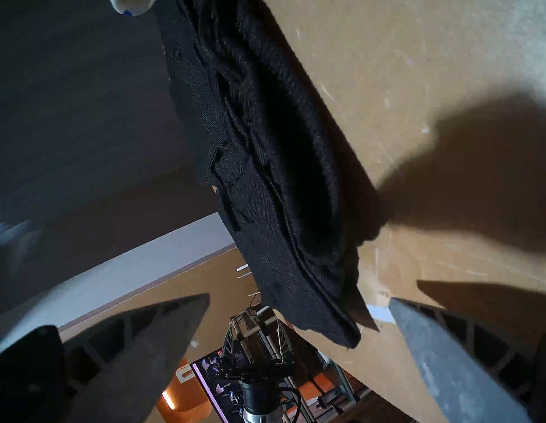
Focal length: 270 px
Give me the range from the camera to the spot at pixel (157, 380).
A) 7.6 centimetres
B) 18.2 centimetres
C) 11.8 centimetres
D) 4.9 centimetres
A
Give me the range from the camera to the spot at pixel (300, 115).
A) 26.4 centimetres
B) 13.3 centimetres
B
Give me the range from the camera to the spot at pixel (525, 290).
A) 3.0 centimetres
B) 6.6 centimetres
B
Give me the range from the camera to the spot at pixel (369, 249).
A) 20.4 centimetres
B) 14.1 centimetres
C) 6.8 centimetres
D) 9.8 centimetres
B
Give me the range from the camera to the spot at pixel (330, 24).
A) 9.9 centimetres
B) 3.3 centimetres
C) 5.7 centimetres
A
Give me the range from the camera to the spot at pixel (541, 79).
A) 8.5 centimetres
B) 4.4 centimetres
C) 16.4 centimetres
B
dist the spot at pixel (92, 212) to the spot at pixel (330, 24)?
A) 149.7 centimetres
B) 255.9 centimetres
B
